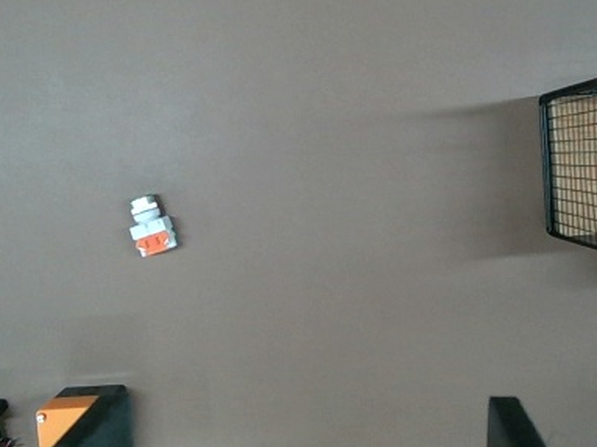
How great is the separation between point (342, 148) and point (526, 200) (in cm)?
21.5

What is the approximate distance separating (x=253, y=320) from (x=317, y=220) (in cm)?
13.3

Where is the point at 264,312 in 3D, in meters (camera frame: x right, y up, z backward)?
(-0.037, -0.099, -0.687)

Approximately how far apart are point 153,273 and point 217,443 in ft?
0.681

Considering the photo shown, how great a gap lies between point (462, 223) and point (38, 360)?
19.66 inches

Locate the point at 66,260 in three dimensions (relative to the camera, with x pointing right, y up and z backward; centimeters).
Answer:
(-25.5, -4.1, -69.1)

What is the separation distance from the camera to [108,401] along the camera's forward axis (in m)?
0.153

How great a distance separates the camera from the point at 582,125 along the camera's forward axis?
0.565 m

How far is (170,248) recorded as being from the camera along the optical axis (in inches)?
26.93

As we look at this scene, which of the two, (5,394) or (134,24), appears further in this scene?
(5,394)

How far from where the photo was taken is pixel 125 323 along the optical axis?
0.695 meters

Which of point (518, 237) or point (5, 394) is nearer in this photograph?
point (518, 237)

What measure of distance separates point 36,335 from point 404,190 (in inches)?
17.37

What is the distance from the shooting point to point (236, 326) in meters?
0.690

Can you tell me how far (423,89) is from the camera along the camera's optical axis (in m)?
0.652

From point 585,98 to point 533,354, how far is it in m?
0.296

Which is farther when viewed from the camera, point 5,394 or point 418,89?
point 5,394

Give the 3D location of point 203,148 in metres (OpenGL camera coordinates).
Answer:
(-0.103, 0.083, -0.670)

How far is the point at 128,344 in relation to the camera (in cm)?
69.8

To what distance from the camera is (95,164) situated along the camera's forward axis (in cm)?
67.8

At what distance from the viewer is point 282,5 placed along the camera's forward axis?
649 millimetres
